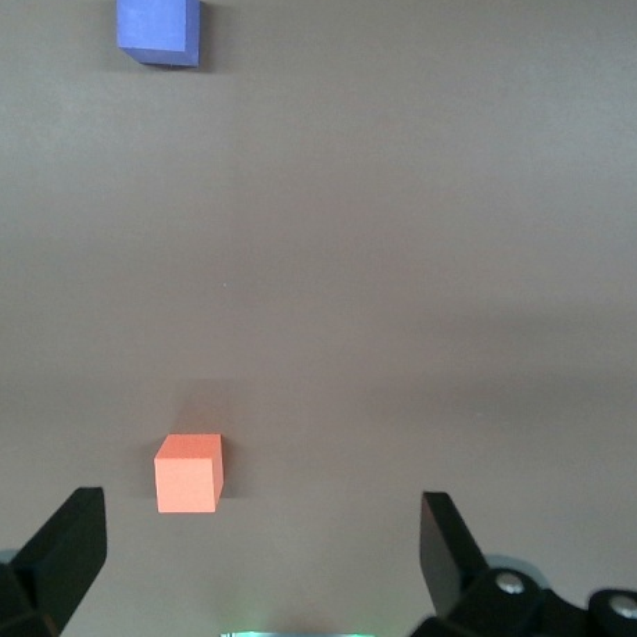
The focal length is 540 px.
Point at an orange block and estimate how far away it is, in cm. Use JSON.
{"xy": [190, 457], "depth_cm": 56.1}
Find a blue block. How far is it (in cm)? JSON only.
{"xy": [158, 6], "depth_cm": 45.7}
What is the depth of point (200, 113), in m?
0.53
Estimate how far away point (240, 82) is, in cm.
52.6
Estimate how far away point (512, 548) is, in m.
0.64
